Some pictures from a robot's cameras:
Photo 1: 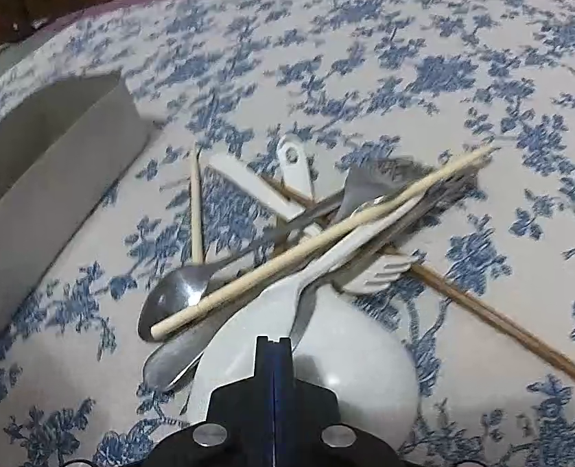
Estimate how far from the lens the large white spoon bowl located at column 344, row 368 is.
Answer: 13.4cm
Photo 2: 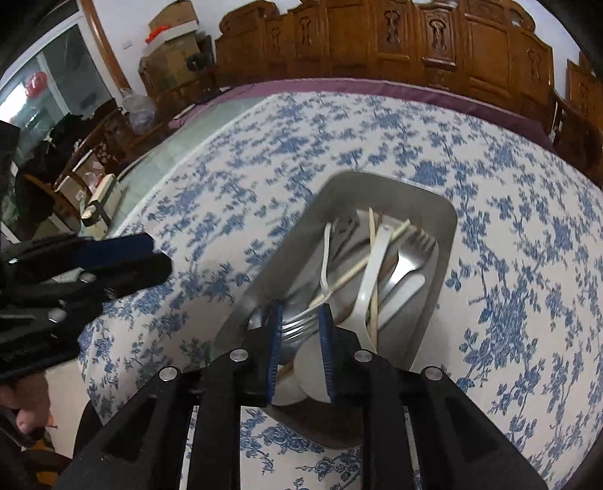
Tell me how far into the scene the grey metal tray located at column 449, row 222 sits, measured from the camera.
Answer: 17.0cm
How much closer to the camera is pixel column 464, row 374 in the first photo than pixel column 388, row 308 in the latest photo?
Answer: 2.5cm
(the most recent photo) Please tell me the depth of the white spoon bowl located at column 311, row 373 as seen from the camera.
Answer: 13.5cm
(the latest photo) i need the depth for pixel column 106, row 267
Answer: 8.2cm
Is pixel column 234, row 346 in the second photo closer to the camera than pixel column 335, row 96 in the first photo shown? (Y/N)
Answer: Y
